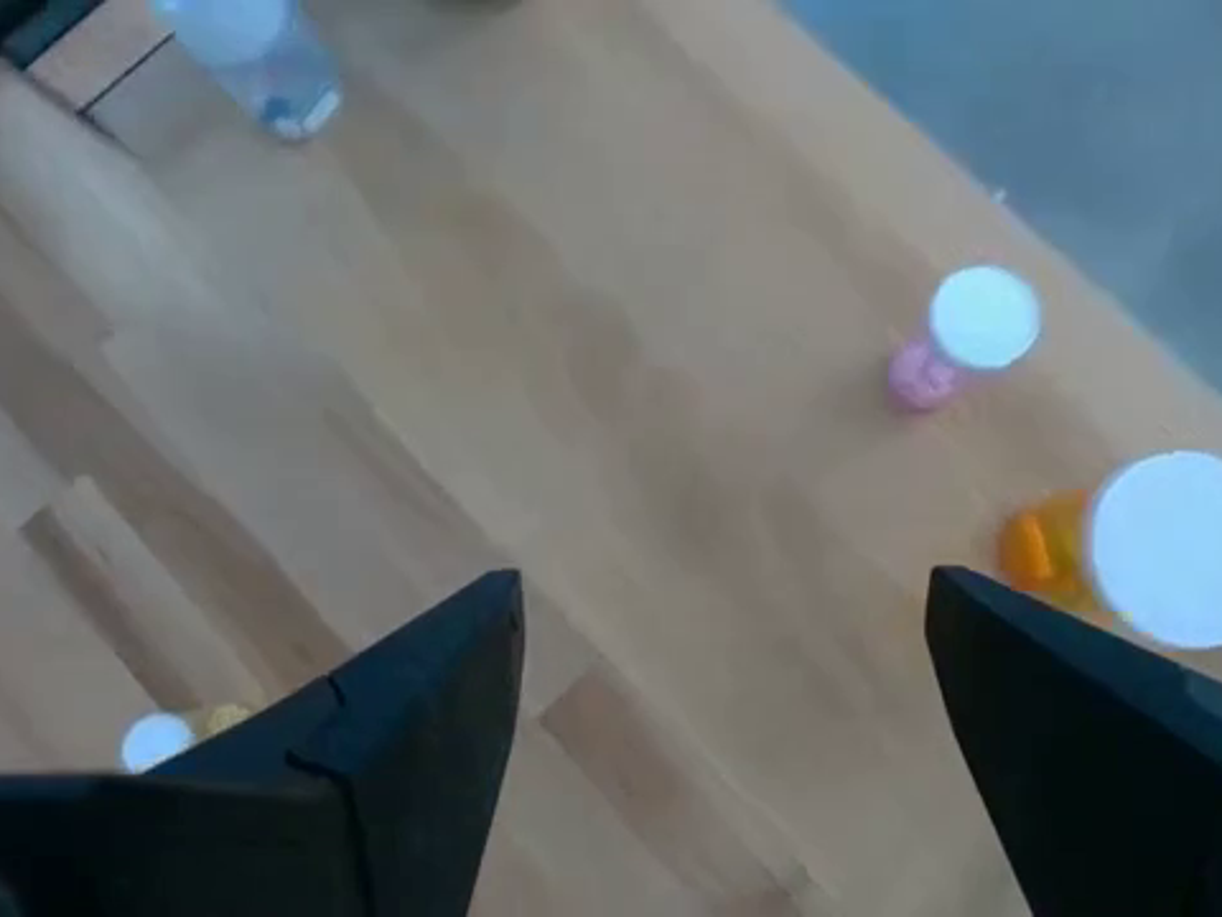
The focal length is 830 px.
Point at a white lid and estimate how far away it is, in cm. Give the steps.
Location: (1185, 526)
Edge pixels: (1188, 452), (1188, 648)
Span in the image = 648 - 452 = 196 px
Real span ≈ 4.5 cm
Depth = focal length · real span / span in the image = 830 · 4.5 / 196 = 19.1 cm
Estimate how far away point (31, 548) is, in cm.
41.1
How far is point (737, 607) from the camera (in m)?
0.255
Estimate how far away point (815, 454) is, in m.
0.261
